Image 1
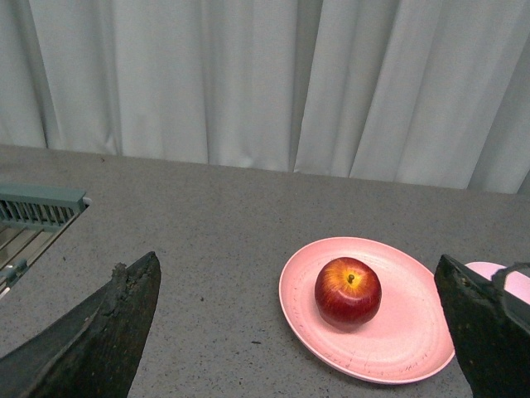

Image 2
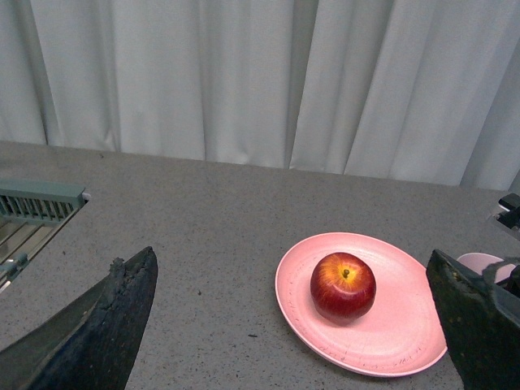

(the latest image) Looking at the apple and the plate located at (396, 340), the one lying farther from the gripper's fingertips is the plate.
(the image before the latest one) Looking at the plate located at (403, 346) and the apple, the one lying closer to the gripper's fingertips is the apple.
